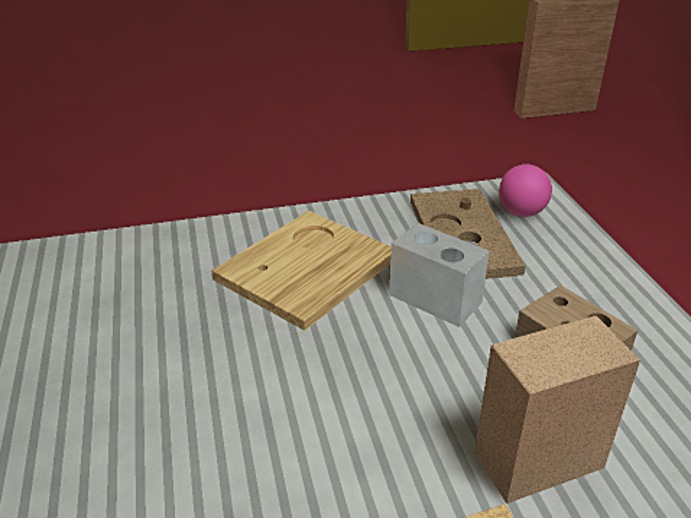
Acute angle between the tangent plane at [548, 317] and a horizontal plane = 1°
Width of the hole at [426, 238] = 0.8 inches
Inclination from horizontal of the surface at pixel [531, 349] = 0°
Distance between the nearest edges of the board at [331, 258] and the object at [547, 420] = 7.3 inches
